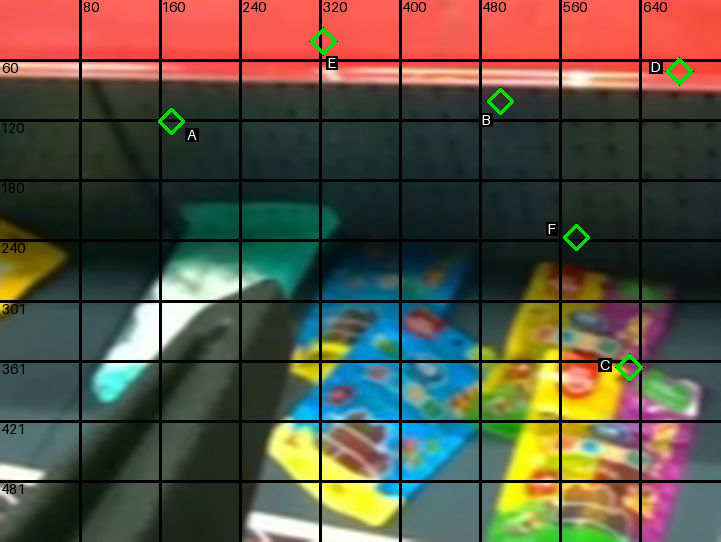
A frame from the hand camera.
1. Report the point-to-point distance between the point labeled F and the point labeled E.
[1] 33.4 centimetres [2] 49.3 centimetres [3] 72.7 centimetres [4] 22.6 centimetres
[2] 49.3 centimetres
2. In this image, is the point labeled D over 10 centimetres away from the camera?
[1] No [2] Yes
[2] Yes
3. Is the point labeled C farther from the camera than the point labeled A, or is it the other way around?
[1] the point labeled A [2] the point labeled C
[1] the point labeled A
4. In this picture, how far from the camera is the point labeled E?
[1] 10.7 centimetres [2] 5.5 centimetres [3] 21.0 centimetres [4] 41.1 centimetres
[4] 41.1 centimetres
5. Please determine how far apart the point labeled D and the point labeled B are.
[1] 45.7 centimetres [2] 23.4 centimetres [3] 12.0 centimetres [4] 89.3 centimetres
[1] 45.7 centimetres
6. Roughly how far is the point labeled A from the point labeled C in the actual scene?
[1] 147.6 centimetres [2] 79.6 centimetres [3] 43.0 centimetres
[3] 43.0 centimetres
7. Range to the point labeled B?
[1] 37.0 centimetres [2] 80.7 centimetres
[2] 80.7 centimetres
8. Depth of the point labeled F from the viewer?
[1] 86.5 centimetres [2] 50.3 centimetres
[1] 86.5 centimetres
